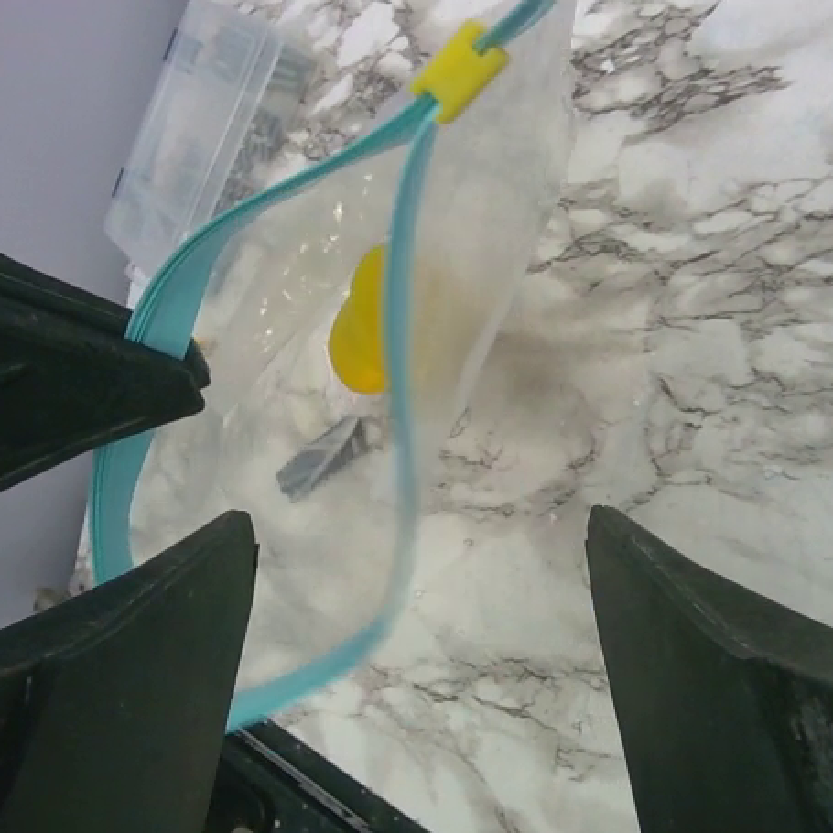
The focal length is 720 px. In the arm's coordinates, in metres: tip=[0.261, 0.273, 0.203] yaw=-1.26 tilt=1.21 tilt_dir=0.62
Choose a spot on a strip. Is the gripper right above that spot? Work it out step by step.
Strip: at (110, 482)
Where the gripper would land: (730, 558)
Gap right in the picture ≈ -0.076 m
Gap up in the picture ≈ 0.015 m
Picture right, in the arm's axes = (cos(yaw), sin(yaw)) = (cos(-1.26), sin(-1.26)) = (0.306, -0.952)
Picture up, in the arm's axes = (-sin(yaw), cos(yaw)) = (0.952, 0.306)
Move = gap right × picture right + gap up × picture up = -0.076 × (0.306, -0.952) + 0.015 × (0.952, 0.306) = (-0.009, 0.077) m
New position = tip + move = (0.261, 0.273) + (-0.009, 0.077) = (0.252, 0.350) m
Distance to move = √((-0.009)² + 0.077²) = 0.078 m
Lined up (within 0.02 m)? 0.078 ≥ 0.02, so no
